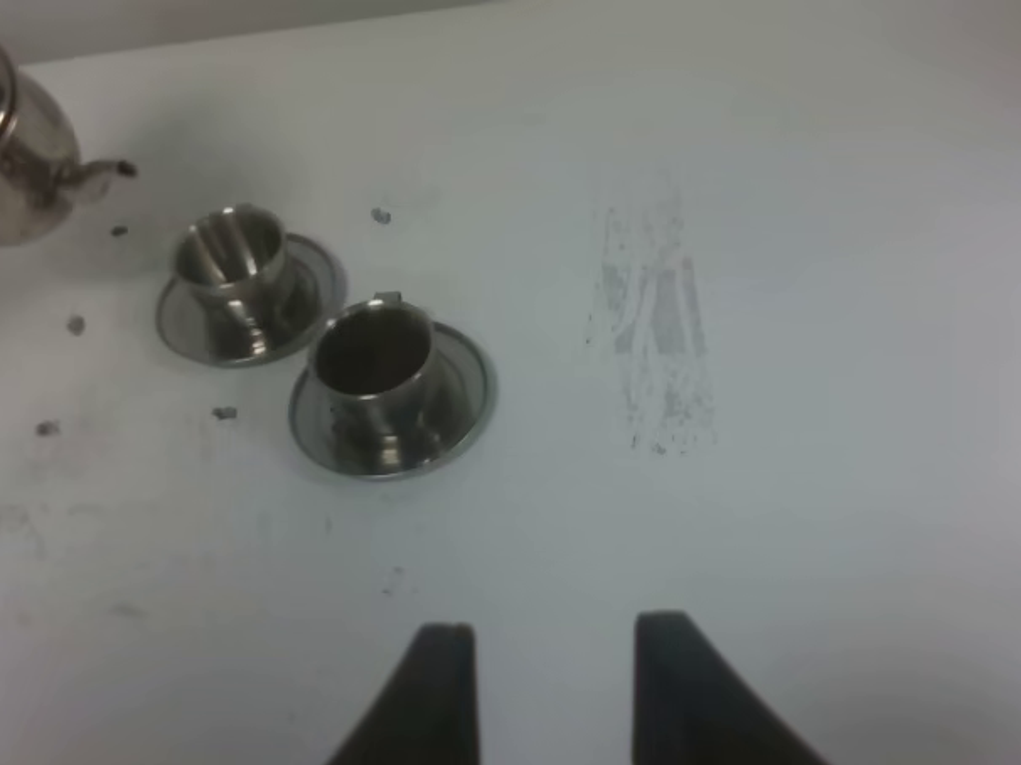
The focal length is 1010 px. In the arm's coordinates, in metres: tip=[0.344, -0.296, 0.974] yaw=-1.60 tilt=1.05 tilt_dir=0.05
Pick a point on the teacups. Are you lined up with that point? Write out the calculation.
Teacups: pixel (233, 267)
Going straight down, the gripper lands: below the picture
Offset right in the picture ~ -0.176 m
Offset up in the picture ~ 0.328 m
Picture right, in the arm's axes = (cos(yaw), sin(yaw)) = (cos(-1.60), sin(-1.60)) = (-0.029, -1.000)
Picture up, in the arm's axes = (-sin(yaw), cos(yaw)) = (1.000, -0.029)
Move = offset right * picture right + offset up * picture up = -0.176 * (-0.029, -1.000) + 0.328 * (1.000, -0.029) = (0.333, 0.166) m
Goal = tip + move = (0.344, -0.296) + (0.333, 0.166) = (0.677, -0.130) m
Length of the move = sqrt(0.333**2 + 0.166**2) = 0.372 m
Lined up (within 0.02 m)? 0.372 >= 0.02, so no
